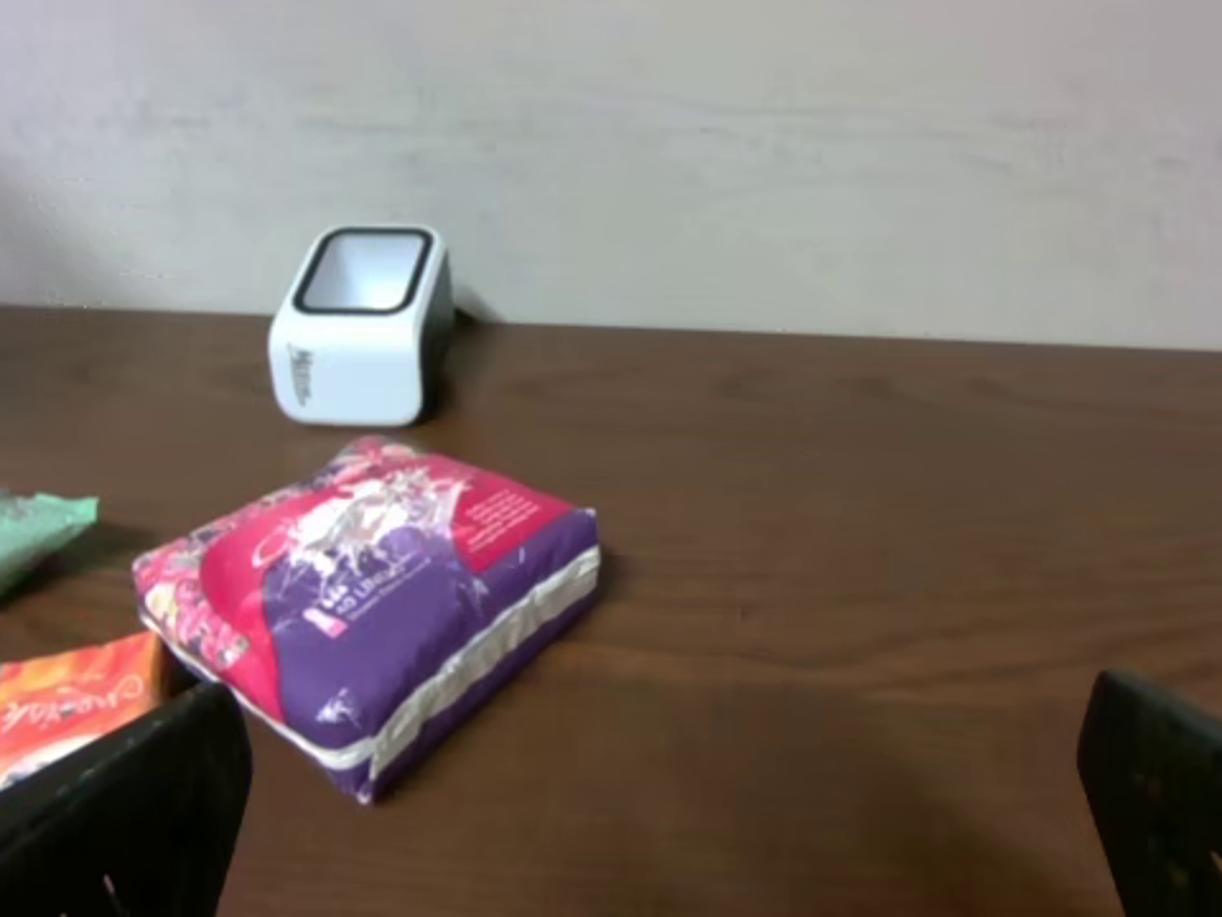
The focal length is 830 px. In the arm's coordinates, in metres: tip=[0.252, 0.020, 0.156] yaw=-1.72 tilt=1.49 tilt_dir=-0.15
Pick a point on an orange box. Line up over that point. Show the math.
Orange box: pixel (75, 696)
Going straight down, the gripper lands: below the image
Error right in the image ≈ -0.194 m
Error up in the image ≈ 0.132 m
Image right, in the arm's axes = (cos(yaw), sin(yaw)) = (cos(-1.72), sin(-1.72)) = (-0.149, -0.989)
Image up, in the arm's axes = (-sin(yaw), cos(yaw)) = (0.989, -0.149)
Move = error right × image right + error up × image up = -0.194 × (-0.149, -0.989) + 0.132 × (0.989, -0.149) = (0.159, 0.172) m
New position = tip + move = (0.252, 0.020) + (0.159, 0.172) = (0.411, 0.192) m
Distance to move = √(0.159² + 0.172²) = 0.234 m
Lined up before the move (within 0.02 m)? 0.234 ≥ 0.02, so no
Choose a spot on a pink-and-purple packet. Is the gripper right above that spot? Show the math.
Pink-and-purple packet: pixel (362, 599)
Going straight down, the gripper lands: below the image
Error right in the image ≈ -0.096 m
Error up in the image ≈ 0.146 m
Image right, in the arm's axes = (cos(yaw), sin(yaw)) = (cos(-1.72), sin(-1.72)) = (-0.149, -0.989)
Image up, in the arm's axes = (-sin(yaw), cos(yaw)) = (0.989, -0.149)
Move = error right × image right + error up × image up = -0.096 × (-0.149, -0.989) + 0.146 × (0.989, -0.149) = (0.159, 0.073) m
New position = tip + move = (0.252, 0.020) + (0.159, 0.073) = (0.411, 0.093) m
Distance to move = √(0.159² + 0.073²) = 0.175 m
Lined up (within 0.02 m)? 0.175 ≥ 0.02, so no
